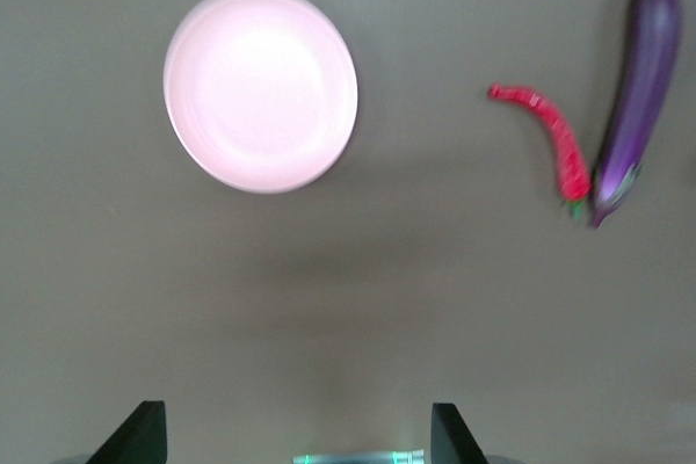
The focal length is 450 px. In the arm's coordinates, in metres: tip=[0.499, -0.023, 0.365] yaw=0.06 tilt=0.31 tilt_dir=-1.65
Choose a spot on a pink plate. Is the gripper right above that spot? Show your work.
Pink plate: pixel (261, 87)
Spot straight below the gripper: (332, 169)
Offset right in the picture ~ -0.072 m
Offset up in the picture ~ 0.090 m
Picture right, in the arm's axes = (cos(yaw), sin(yaw)) = (cos(0.06), sin(0.06)) = (0.998, 0.060)
Picture up, in the arm's axes = (-sin(yaw), cos(yaw)) = (-0.060, 0.998)
Move = offset right * picture right + offset up * picture up = -0.072 * (0.998, 0.060) + 0.090 * (-0.060, 0.998) = (-0.077, 0.085) m
New position = tip + move = (0.499, -0.023) + (-0.077, 0.085) = (0.422, 0.062) m
Distance to move = sqrt((-0.077)**2 + 0.085**2) = 0.115 m
Lined up (within 0.02 m)? 0.115 >= 0.02, so no
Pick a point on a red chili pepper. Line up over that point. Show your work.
Red chili pepper: pixel (573, 173)
Spot straight below the gripper: (332, 169)
Offset right in the picture ~ 0.260 m
Offset up in the picture ~ -0.003 m
Picture right, in the arm's axes = (cos(yaw), sin(yaw)) = (cos(0.06), sin(0.06)) = (0.998, 0.060)
Picture up, in the arm's axes = (-sin(yaw), cos(yaw)) = (-0.060, 0.998)
Move = offset right * picture right + offset up * picture up = 0.260 * (0.998, 0.060) + (-0.003) * (-0.060, 0.998) = (0.260, 0.013) m
New position = tip + move = (0.499, -0.023) + (0.260, 0.013) = (0.759, -0.010) m
Distance to move = sqrt(0.260**2 + 0.013**2) = 0.260 m
Already lined up (within 0.02 m)? 0.260 >= 0.02, so no
